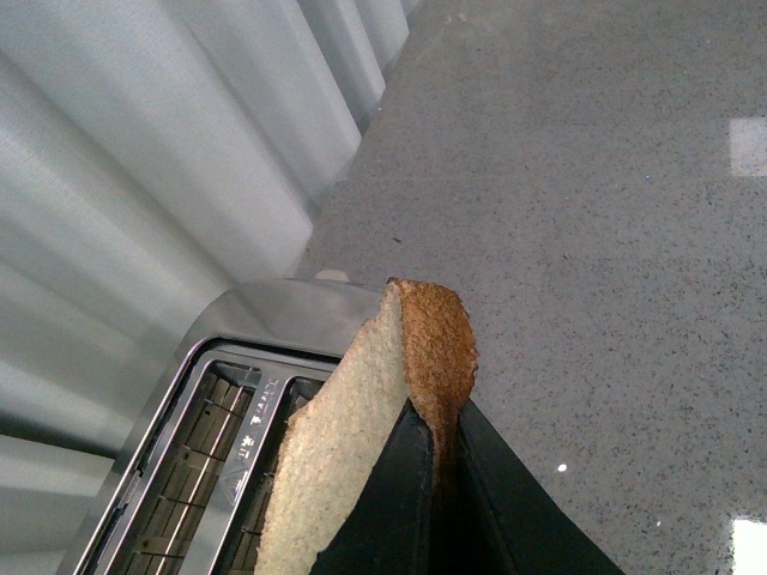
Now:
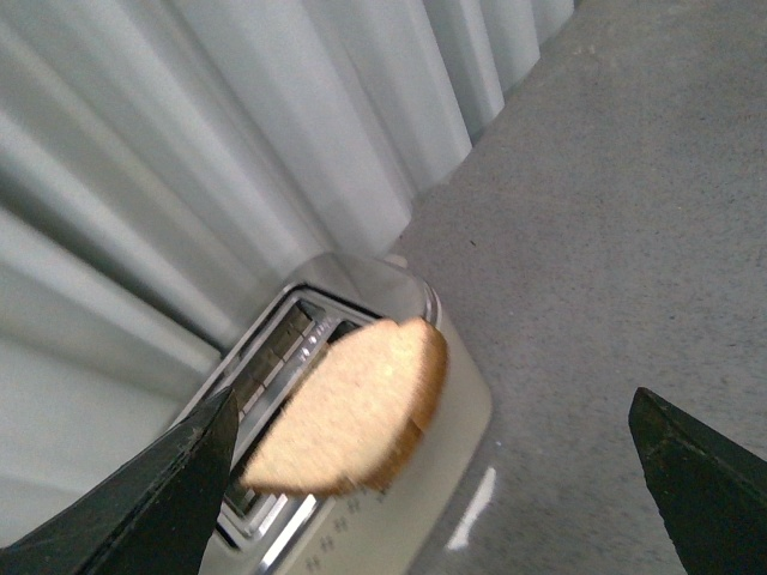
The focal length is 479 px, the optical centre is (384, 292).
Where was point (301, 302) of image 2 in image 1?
[216, 365]
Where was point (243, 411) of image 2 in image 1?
[167, 554]
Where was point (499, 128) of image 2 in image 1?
[388, 110]
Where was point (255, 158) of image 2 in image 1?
[98, 177]
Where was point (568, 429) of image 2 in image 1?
[581, 434]
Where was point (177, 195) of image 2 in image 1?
out of view
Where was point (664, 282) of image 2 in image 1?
[625, 240]
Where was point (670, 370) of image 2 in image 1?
[668, 336]
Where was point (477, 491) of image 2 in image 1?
hidden
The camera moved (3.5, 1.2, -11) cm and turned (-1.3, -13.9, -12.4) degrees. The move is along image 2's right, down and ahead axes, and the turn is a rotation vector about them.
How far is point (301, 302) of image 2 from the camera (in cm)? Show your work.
In image 1: (216, 365)
Lens distortion: small
Corrected for the turn = (216, 365) rotated by (1.3, 13.9, 12.4) degrees = (328, 327)
Shift in x = 328 - 301 = 27 px
Pixels from centre = 328 - 384 = -56 px
Depth = (focal length * move right - pixels from centre * move ahead) / shift = (479 * 3.5 - (-56) * (-11)) / 27 = (1676.5 - 616) / 27 = 1060.5 / 27 = 39.3 cm
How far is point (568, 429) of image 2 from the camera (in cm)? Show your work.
In image 1: (581, 434)
Lens distortion: small
Corrected for the turn = (581, 434) rotated by (1.3, 13.9, 12.4) degrees = (691, 498)
Shift in x = 691 - 568 = 123 px
Pixels from centre = 691 - 384 = 307 px
Depth = (focal length * move right - pixels from centre * move ahead) / shift = (479 * 3.5 - 307 * (-11)) / 123 = (1676.5 - (-3377)) / 123 = 5053.5 / 123 = 41.1 cm
